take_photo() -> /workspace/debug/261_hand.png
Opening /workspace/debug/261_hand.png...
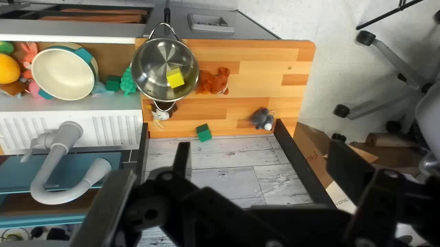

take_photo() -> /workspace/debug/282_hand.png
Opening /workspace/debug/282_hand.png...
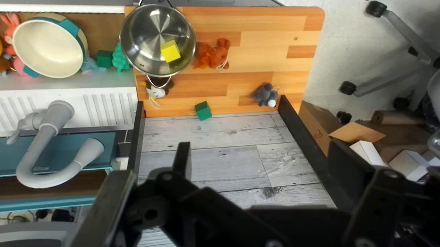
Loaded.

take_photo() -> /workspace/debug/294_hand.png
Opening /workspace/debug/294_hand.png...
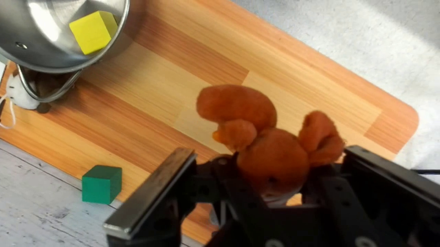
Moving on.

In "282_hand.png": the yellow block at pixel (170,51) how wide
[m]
0.035 m.

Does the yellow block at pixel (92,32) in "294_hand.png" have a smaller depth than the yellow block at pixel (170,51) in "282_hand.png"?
Yep.

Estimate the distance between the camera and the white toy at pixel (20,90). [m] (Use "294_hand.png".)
0.232 m.

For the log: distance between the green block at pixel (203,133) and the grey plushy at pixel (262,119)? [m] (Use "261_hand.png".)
0.152 m.

